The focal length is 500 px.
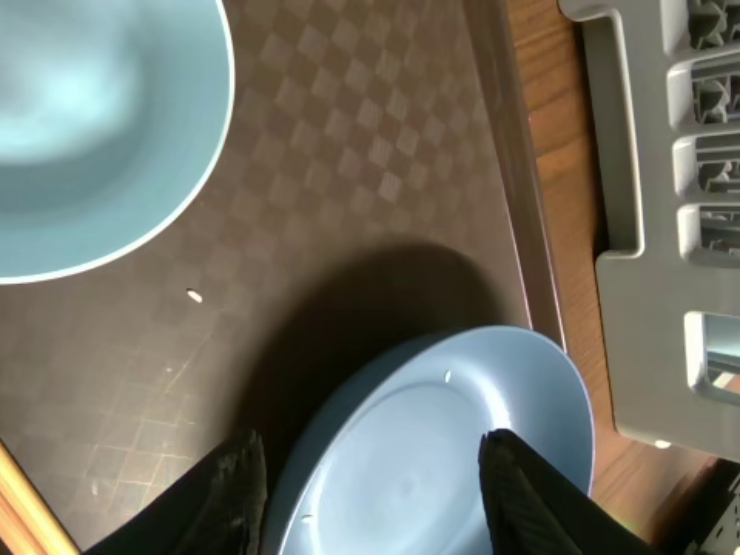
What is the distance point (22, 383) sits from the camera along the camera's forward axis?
17.3 centimetres

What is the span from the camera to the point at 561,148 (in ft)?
1.033

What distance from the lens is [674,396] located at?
344mm

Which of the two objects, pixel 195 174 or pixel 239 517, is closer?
pixel 239 517

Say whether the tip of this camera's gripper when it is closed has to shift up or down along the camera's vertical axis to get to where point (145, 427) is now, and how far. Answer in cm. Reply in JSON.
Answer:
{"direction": "down", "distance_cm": 2.5}

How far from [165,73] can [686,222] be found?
28.8 centimetres

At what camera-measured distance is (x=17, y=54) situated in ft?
0.526

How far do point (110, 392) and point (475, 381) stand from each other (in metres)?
0.184

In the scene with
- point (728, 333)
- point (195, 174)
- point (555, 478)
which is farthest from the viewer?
point (728, 333)

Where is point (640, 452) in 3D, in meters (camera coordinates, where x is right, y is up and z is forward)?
(0.233, -0.151, 0.426)

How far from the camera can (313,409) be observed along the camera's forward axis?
238 millimetres

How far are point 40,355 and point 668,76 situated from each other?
321 millimetres

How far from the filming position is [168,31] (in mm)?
160

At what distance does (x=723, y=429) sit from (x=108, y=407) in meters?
0.363

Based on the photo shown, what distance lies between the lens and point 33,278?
13.2 centimetres

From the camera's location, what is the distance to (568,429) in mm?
287

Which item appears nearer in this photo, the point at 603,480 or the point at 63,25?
the point at 63,25

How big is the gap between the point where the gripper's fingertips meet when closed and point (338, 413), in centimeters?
11.2

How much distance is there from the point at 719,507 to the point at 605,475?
0.192m

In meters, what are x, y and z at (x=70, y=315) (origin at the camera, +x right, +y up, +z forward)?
(-0.107, -0.013, 0.178)

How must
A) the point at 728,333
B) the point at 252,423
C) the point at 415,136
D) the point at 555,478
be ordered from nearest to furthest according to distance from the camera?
the point at 555,478 → the point at 252,423 → the point at 415,136 → the point at 728,333

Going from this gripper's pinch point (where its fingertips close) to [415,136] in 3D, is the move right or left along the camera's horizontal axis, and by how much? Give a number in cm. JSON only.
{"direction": "right", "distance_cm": 2.3}

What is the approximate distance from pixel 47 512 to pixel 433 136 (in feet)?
0.756

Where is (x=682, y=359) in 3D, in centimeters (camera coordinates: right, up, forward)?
(20.7, -5.5, 32.7)

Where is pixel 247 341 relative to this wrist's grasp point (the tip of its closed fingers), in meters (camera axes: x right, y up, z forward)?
(-0.053, 0.006, 0.120)

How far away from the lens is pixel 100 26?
0.167 metres

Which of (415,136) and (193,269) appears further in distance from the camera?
(415,136)
